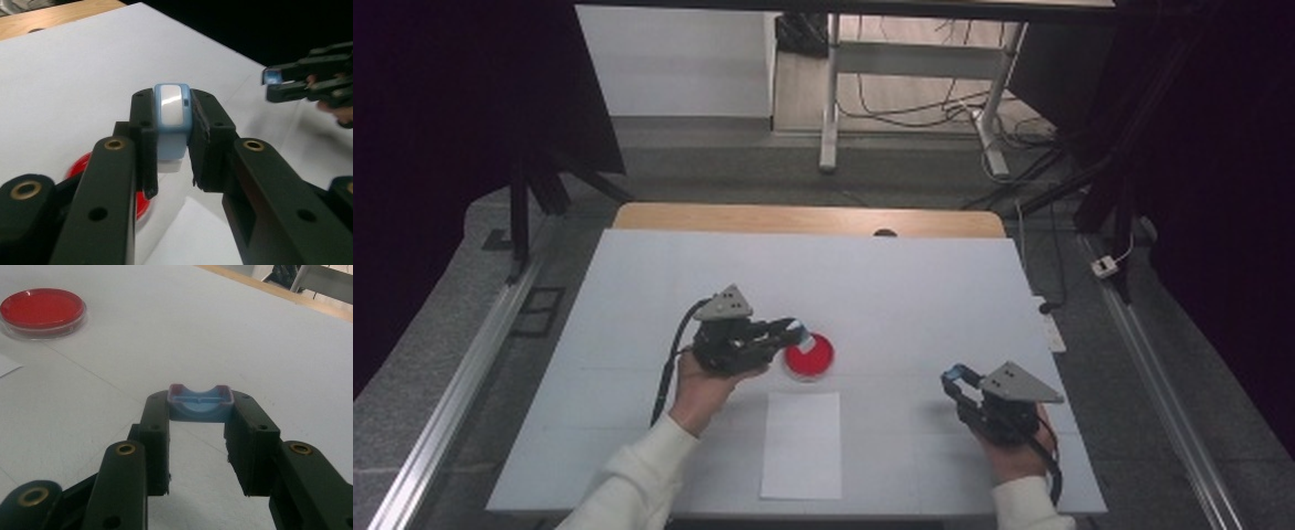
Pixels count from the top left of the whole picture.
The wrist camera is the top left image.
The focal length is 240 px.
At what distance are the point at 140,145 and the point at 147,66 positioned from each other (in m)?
0.313

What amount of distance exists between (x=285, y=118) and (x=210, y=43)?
22.1 cm

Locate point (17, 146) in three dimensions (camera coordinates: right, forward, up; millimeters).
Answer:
(-151, 213, -13)

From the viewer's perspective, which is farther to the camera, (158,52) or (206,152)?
(158,52)

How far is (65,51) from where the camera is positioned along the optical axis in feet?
1.124

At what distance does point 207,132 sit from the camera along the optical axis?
0.086m

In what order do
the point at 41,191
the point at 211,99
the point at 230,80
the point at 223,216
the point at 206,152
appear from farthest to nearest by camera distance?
the point at 230,80, the point at 223,216, the point at 211,99, the point at 206,152, the point at 41,191

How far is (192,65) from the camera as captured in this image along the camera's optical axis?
417 mm

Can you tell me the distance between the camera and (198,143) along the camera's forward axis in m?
0.097

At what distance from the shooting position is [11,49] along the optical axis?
1.015 ft

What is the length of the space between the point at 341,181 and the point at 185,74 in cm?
34.1

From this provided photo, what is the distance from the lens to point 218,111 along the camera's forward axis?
96 millimetres

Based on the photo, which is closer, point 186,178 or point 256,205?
point 256,205

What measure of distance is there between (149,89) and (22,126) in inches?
7.30

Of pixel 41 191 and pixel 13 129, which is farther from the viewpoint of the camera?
pixel 13 129

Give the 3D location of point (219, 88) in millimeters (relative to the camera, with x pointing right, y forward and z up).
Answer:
(69, 391, 70)

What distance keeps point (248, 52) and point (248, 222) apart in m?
0.639

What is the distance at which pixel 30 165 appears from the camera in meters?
0.204

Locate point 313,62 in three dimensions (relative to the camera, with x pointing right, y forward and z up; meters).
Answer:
(0.160, 0.295, 0.082)

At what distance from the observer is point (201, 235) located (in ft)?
0.693

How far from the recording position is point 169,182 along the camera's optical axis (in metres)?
0.239

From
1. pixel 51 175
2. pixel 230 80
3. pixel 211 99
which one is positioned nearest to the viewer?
pixel 211 99

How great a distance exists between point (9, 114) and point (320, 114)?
464 mm
